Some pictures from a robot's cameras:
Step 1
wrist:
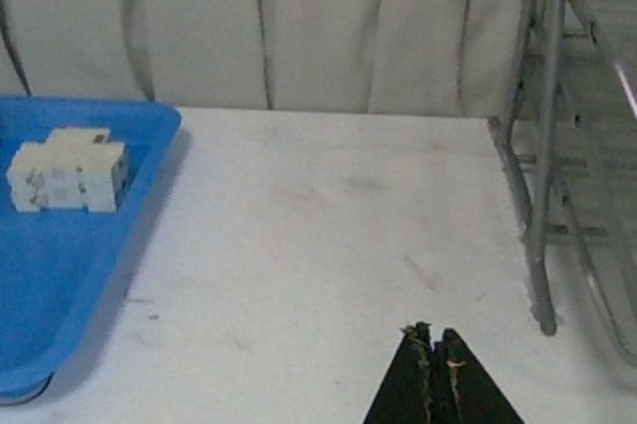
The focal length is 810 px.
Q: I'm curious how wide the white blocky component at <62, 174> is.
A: 8.3 cm.
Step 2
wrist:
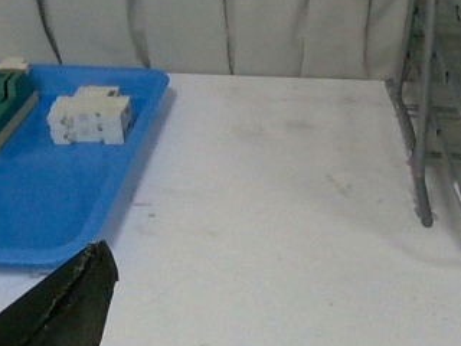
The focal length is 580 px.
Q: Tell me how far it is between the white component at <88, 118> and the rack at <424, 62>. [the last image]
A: 34.0 cm.
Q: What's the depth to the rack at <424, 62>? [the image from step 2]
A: 51.7 cm.
